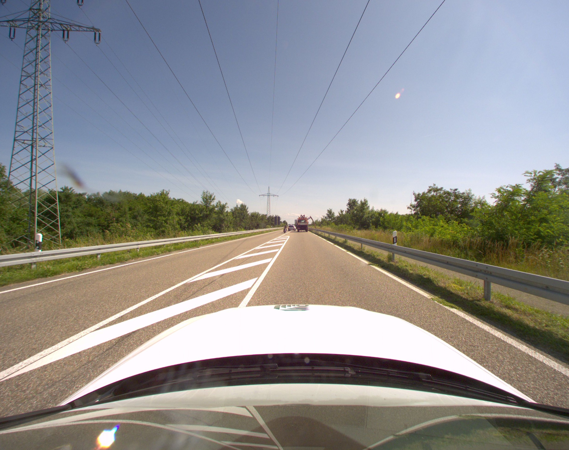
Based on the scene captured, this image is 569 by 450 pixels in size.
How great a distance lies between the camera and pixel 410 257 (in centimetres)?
668

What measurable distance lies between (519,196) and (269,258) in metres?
12.9

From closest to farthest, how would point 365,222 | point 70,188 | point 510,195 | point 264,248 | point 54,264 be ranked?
1. point 54,264
2. point 510,195
3. point 264,248
4. point 365,222
5. point 70,188

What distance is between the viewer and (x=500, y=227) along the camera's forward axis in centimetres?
827

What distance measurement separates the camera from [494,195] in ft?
37.7

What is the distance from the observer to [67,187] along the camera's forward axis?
42166 millimetres

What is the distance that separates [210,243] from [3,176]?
10996 mm

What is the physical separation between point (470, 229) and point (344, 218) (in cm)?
4237

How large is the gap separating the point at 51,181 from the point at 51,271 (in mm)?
30584

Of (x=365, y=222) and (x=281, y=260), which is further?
(x=365, y=222)

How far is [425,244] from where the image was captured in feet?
37.3

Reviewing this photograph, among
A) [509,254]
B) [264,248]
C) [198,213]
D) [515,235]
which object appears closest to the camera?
[509,254]

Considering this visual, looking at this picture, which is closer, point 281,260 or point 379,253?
point 281,260

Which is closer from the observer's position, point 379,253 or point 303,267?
point 303,267

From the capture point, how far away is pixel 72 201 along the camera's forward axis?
138 feet

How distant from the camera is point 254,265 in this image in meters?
8.21

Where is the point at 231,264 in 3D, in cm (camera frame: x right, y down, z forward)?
(-223, 159, 840)

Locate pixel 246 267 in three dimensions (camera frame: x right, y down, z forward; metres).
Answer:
(-1.56, 1.58, 7.88)

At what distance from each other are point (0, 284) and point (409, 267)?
1149cm

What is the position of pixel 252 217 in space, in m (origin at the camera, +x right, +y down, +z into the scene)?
(-11.35, -1.90, 67.01)

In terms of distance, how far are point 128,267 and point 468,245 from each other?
1396 cm

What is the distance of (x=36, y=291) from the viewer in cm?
506

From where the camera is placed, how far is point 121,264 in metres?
8.51
